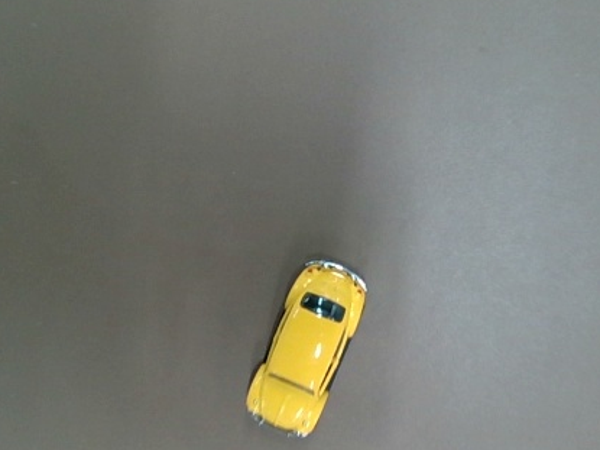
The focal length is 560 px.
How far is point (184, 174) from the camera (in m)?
0.357
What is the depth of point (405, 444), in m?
0.358
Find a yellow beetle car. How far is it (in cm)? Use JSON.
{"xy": [324, 306], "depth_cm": 32.4}
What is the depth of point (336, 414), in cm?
36.2
